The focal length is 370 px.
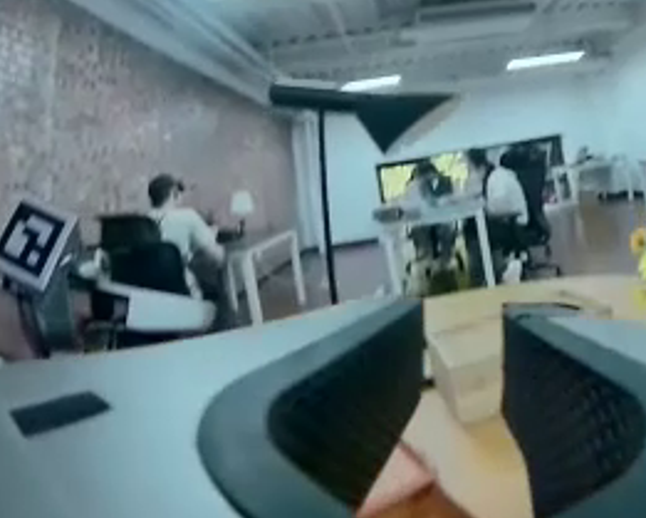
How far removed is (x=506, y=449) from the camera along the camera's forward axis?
37.8cm

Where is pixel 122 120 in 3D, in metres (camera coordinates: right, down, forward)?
(-1.648, -0.961, 2.913)

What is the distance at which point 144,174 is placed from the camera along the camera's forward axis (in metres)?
3.193

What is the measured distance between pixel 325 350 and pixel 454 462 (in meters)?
0.388

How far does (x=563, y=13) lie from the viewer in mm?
3413

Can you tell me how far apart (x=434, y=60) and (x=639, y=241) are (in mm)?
5248

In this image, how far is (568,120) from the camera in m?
4.346

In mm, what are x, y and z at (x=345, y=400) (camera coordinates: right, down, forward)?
(4, 31, 87)

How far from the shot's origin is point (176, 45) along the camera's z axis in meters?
3.365

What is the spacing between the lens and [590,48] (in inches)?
150.15

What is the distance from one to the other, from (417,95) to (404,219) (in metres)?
2.434

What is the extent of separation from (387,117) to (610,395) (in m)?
0.524

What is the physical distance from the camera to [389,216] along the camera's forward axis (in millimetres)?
2917

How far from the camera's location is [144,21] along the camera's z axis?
2.894 meters

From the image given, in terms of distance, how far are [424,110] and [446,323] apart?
1.353ft

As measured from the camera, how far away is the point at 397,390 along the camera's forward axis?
105mm

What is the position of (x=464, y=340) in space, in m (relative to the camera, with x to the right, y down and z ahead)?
(0.183, 0.119, 0.508)
